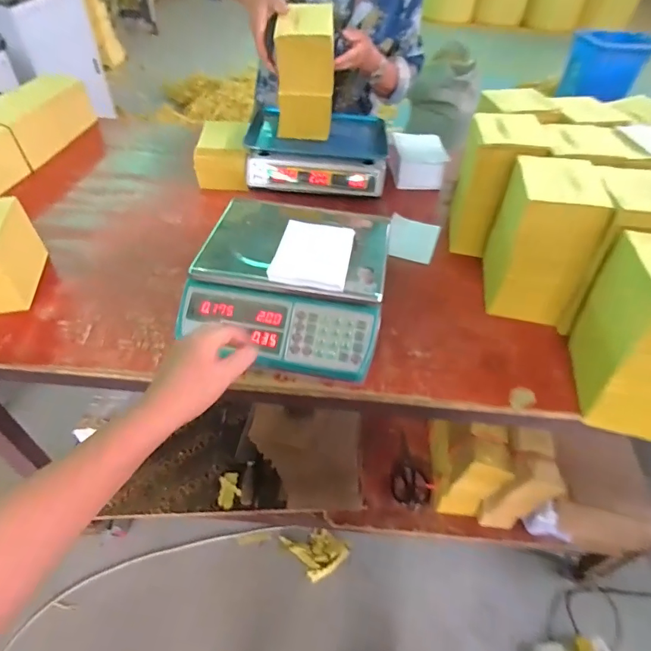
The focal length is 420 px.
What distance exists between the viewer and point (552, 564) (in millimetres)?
1244

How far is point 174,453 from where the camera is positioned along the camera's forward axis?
1077 millimetres

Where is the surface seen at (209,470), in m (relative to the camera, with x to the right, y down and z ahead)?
(-0.294, 0.366, 1.062)

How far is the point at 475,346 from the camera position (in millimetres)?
697

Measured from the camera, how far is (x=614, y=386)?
1.777ft

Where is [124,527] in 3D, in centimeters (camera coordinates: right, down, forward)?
(-58.6, 58.9, 122.6)

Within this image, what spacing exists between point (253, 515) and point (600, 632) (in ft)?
3.27

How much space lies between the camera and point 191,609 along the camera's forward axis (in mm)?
1124

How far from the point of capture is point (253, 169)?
0.94 meters

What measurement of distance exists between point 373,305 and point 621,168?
1.548 feet

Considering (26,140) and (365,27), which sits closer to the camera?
(26,140)

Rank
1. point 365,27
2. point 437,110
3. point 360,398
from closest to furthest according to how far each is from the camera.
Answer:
point 360,398 → point 365,27 → point 437,110

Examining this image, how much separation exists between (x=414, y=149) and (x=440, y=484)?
817mm

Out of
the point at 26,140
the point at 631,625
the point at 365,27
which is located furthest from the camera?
the point at 631,625

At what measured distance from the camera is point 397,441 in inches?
43.60

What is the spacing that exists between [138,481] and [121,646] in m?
0.44

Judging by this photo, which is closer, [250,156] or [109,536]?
[250,156]

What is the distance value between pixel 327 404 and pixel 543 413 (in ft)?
1.77

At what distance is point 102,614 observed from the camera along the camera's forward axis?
1.10 metres

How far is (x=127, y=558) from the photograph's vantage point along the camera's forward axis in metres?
1.20

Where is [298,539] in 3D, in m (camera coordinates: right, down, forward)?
(-0.081, 0.637, 1.252)

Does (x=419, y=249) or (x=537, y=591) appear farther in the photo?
(x=537, y=591)

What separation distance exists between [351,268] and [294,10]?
2.033 ft
